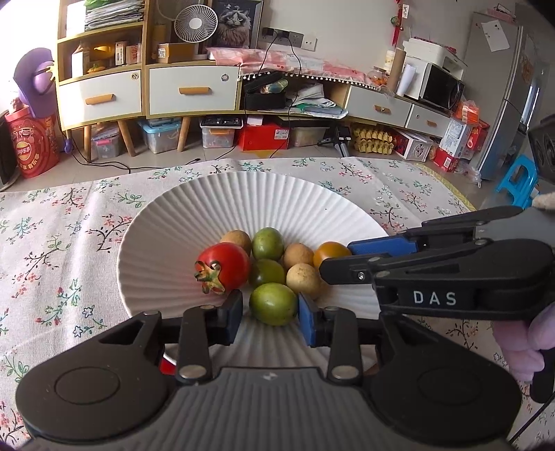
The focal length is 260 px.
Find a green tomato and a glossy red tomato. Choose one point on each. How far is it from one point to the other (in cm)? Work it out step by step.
Green tomato: at (273, 303), depth: about 15.4 cm
Glossy red tomato: at (227, 265), depth: about 16.2 cm
Difference in the image plane: about 3.6 cm
Depth difference = 16.2 - 15.4 = 0.8 cm
Total distance = sqrt(difference in the image plane^2 + depth difference^2) = sqrt(3.6^2 + 0.8^2) = 3.7 cm
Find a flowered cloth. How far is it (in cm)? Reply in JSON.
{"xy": [62, 243], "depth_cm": 19.7}
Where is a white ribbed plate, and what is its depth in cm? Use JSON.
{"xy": [243, 198], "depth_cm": 24.3}
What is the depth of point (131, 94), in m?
0.790
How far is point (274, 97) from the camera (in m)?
0.989
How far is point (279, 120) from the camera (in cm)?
109.7
